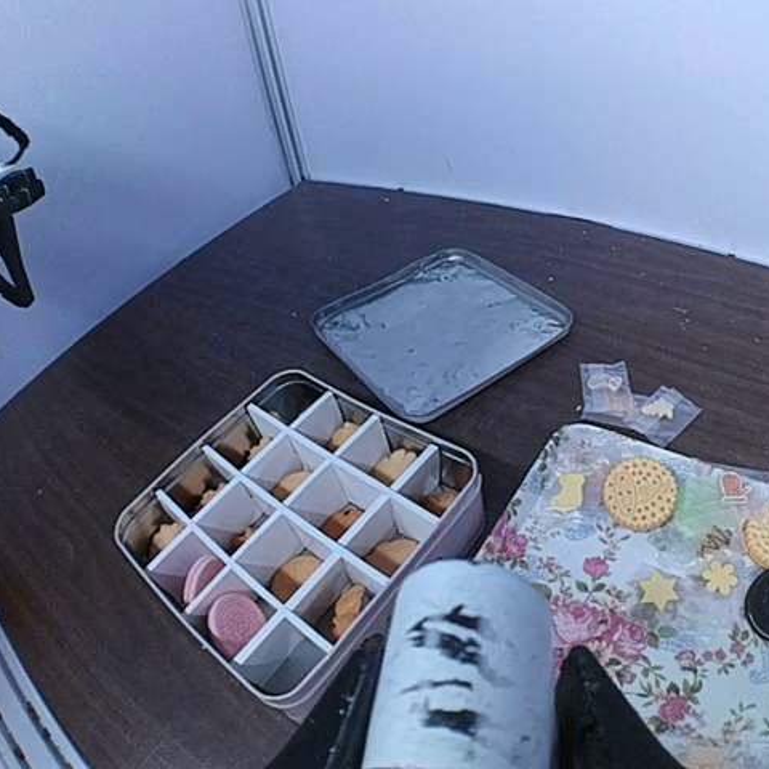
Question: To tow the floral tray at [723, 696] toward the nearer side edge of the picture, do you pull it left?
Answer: no

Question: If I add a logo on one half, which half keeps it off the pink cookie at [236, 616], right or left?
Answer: right

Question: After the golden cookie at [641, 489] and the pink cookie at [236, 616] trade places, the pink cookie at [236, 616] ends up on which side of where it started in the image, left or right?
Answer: right

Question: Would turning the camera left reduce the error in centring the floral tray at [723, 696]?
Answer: no

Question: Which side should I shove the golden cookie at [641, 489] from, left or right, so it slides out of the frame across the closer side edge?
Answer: left

